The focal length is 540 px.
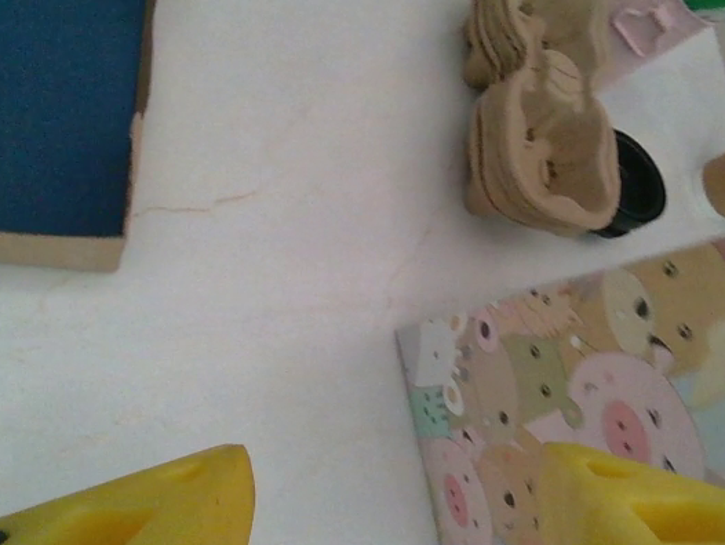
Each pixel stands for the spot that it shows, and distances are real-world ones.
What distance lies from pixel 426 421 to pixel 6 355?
216 millimetres

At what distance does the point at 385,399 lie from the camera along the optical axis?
0.33m

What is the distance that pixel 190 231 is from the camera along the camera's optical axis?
300 mm

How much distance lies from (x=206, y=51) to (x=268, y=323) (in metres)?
0.17

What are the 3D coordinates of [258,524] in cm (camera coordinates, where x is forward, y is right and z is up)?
(28.2, -5.4, -13.1)

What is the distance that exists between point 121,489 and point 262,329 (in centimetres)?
23.1

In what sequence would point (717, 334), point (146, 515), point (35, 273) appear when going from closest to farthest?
point (146, 515)
point (717, 334)
point (35, 273)

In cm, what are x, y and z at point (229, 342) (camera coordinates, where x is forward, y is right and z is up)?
(29.7, -7.2, -3.8)

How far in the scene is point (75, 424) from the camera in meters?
0.26

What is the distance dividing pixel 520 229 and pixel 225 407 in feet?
0.85

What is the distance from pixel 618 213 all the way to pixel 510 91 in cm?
14.3

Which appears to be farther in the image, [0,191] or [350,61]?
[350,61]

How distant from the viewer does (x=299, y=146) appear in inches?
13.56

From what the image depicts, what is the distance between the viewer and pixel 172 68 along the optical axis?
31.6 centimetres

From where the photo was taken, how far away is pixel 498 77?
14.84 inches

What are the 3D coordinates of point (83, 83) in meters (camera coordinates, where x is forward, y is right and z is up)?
(0.287, -0.146, 0.099)

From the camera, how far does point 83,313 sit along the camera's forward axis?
26.7 cm

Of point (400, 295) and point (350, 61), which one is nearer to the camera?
point (400, 295)

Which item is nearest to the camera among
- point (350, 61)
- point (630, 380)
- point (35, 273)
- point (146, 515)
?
point (146, 515)

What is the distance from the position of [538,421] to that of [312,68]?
10.32 inches

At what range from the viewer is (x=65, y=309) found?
0.866 ft

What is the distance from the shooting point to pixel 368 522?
1.018 ft

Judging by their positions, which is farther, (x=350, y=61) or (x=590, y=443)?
(x=350, y=61)
